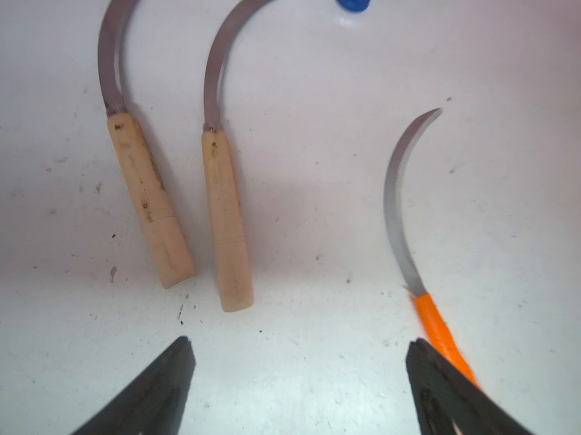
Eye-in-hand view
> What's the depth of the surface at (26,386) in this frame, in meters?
~0.170 meters
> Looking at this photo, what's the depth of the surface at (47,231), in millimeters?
~185 millimeters
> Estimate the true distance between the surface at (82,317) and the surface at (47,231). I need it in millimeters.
~65 millimeters
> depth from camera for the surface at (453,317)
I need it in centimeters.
~20.6 centimeters
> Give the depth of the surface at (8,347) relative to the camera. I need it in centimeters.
~17.2 centimeters
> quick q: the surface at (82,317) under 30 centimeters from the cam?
yes
